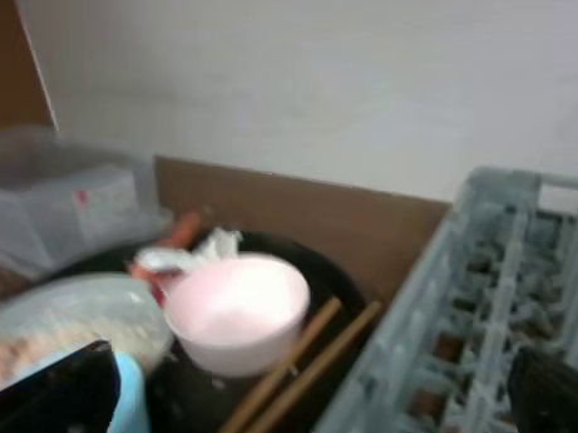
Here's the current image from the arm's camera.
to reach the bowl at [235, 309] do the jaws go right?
Nope
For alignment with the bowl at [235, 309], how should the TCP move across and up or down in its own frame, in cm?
7.3 to the left, 17.5 down
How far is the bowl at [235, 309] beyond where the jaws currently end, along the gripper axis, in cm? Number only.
24.7
